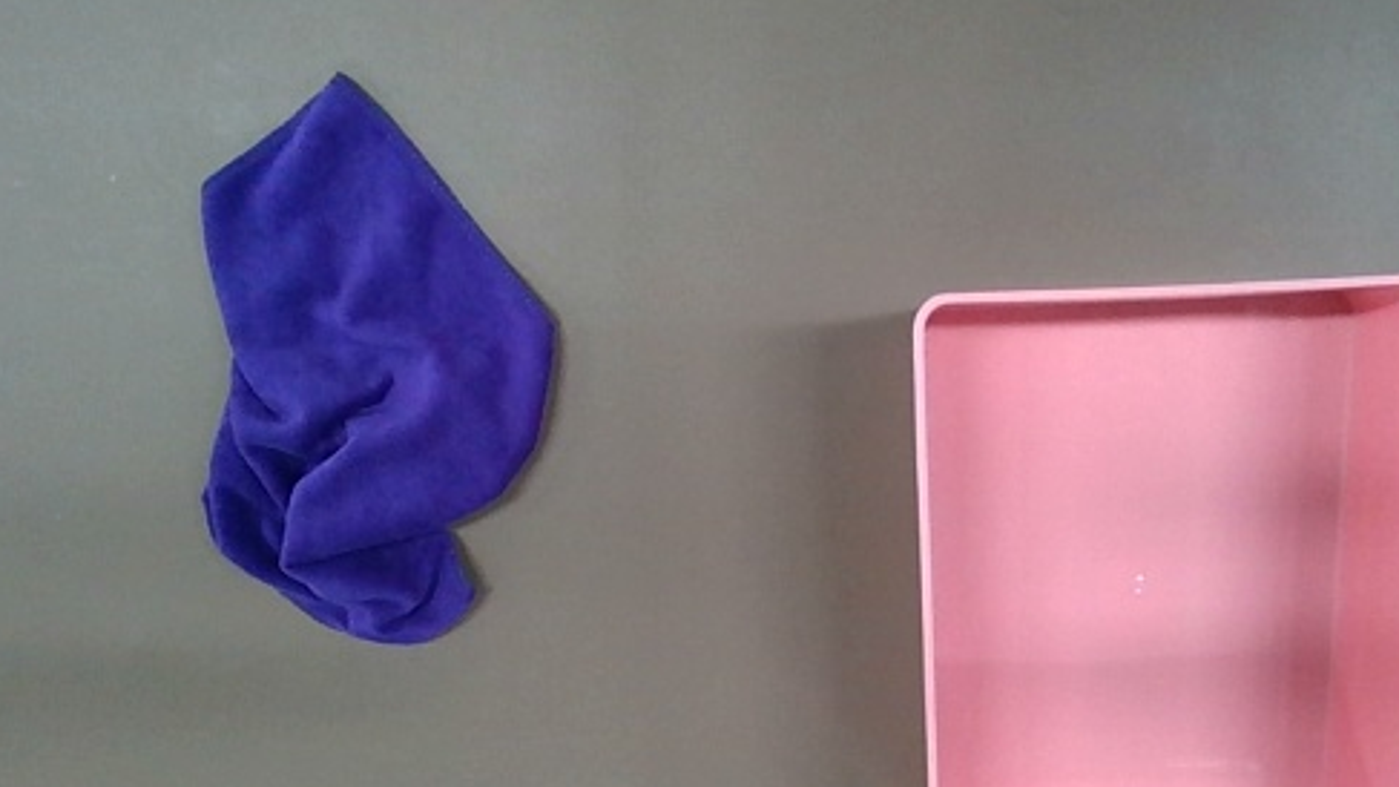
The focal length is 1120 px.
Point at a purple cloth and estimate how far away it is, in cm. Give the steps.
Location: (392, 346)
Edges: (376, 104), (381, 641)
Apparent size = √((381 - 376)² + (641 - 104)²) = 537 px
Physical size ≈ 27.4 cm
Depth = focal length × physical size / apparent size = 1120 × 27.4 / 537 = 57.1 cm
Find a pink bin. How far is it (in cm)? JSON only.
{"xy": [1190, 489], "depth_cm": 58.2}
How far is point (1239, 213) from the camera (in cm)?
55.3
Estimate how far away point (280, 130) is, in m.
0.54
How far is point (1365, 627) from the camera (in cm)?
56.6
